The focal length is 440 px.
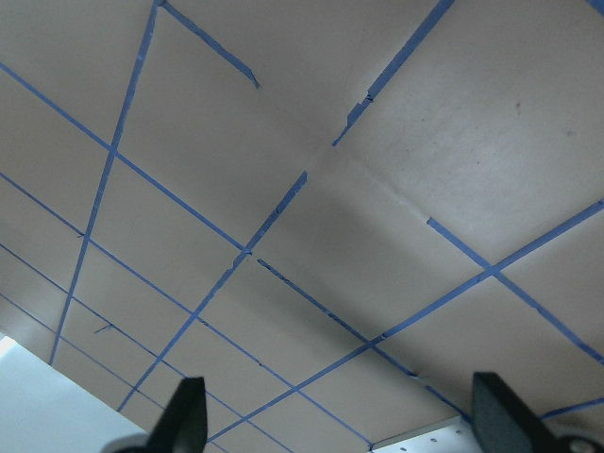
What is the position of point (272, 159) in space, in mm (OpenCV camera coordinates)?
(-43, -78, 529)

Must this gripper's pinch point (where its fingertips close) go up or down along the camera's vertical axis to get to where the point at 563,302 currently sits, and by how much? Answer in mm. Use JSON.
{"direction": "down", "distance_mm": 31}

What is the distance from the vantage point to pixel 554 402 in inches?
23.61

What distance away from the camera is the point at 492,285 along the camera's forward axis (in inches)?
20.53

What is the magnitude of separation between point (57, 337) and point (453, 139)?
110.6 cm

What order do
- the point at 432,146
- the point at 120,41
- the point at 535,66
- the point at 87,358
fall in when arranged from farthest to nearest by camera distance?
the point at 87,358
the point at 120,41
the point at 432,146
the point at 535,66

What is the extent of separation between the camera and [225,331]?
0.799 meters

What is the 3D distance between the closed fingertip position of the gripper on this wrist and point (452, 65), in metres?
0.333

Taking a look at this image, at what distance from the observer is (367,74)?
426 mm

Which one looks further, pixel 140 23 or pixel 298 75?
pixel 140 23

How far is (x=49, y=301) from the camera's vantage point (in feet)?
3.283

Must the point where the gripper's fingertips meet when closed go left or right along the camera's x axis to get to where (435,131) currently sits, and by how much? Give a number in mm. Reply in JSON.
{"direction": "right", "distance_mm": 117}

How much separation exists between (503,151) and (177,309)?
62.6 centimetres

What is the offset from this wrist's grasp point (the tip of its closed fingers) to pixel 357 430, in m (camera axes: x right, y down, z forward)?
(0.085, 0.339, 0.679)

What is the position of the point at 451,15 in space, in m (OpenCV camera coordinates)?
(0.123, -0.178, 0.371)

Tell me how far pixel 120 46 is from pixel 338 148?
11.23 inches

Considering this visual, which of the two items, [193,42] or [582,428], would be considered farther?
[582,428]

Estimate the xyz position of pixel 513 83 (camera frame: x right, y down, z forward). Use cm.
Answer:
(18.2, -12.4, 38.5)

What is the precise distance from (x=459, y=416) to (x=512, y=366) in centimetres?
15.9

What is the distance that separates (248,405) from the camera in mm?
943

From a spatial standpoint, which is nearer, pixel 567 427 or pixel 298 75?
pixel 298 75

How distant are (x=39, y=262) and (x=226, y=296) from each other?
1.512ft

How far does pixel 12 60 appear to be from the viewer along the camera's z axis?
23.25 inches

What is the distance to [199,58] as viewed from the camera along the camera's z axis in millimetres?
483

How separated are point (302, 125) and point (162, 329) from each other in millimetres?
588

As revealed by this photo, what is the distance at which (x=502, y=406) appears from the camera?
0.122m

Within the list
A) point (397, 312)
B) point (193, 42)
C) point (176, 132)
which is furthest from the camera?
point (397, 312)
